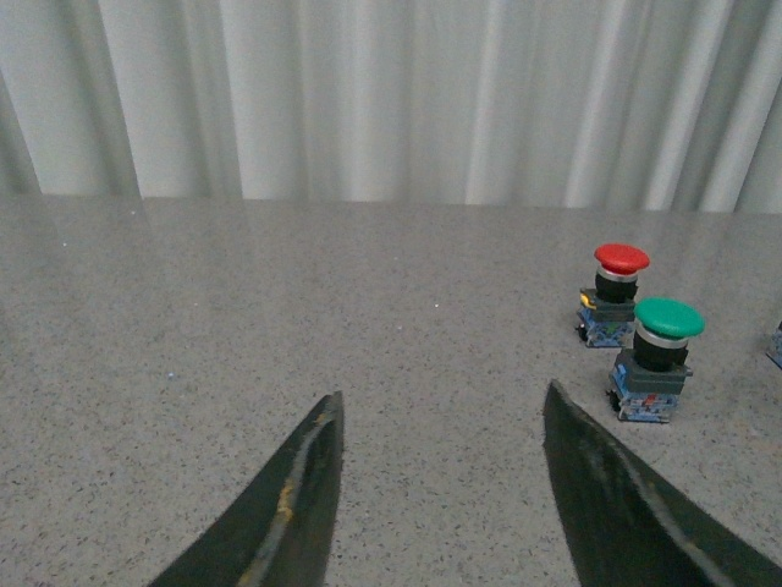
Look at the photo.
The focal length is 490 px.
the green-capped push-button at x=657, y=358 left-right offset from the jaws: Right by 150 millimeters
remaining stroke from fingertips to the red-capped push-button at x=613, y=296: 241 millimeters
the red-capped push-button at x=613, y=296 sideways distance from gripper: Right by 160 millimeters
